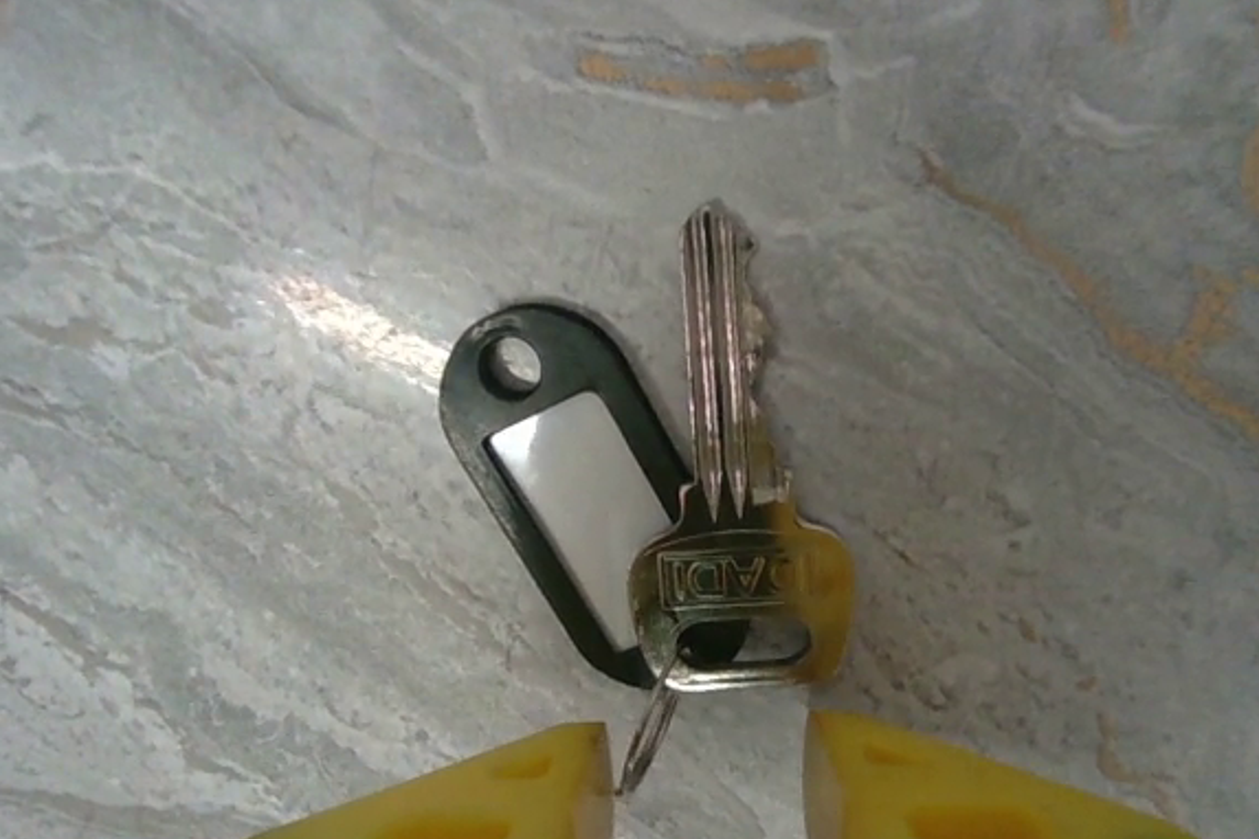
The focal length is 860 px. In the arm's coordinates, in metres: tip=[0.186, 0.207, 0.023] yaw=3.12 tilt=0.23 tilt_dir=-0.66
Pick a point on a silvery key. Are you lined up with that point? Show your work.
Silvery key: at (730, 499)
Spot straight below the gripper: (725, 698)
Error right in the image ≈ 0.000 m
Error up in the image ≈ 0.027 m
Image right, in the arm's axes = (cos(yaw), sin(yaw)) = (cos(3.12), sin(3.12)) = (-1.000, 0.022)
Image up, in the arm's axes = (-sin(yaw), cos(yaw)) = (-0.022, -1.000)
Move = error right · image right + error up · image up = 0.000 · (-1.000, 0.022) + 0.027 · (-0.022, -1.000) = (-0.001, -0.027) m
New position = tip + move = (0.186, 0.207) + (-0.001, -0.027) = (0.185, 0.180) m
Distance to move = √((-0.001)² + (-0.027)²) = 0.027 m
Lined up (within 0.02 m)? 0.027 ≥ 0.02, so no
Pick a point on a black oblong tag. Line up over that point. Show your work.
Black oblong tag: at (554, 488)
Spot straight below the gripper: (725, 698)
Error right in the image ≈ -0.020 m
Error up in the image ≈ 0.027 m
Image right, in the arm's axes = (cos(yaw), sin(yaw)) = (cos(3.12), sin(3.12)) = (-1.000, 0.022)
Image up, in the arm's axes = (-sin(yaw), cos(yaw)) = (-0.022, -1.000)
Move = error right · image right + error up · image up = -0.020 · (-1.000, 0.022) + 0.027 · (-0.022, -1.000) = (0.019, -0.027) m
New position = tip + move = (0.186, 0.207) + (0.019, -0.027) = (0.205, 0.180) m
Distance to move = √(0.019² + (-0.027)²) = 0.033 m
Lined up before the move (within 0.02 m)? 0.033 ≥ 0.02, so no
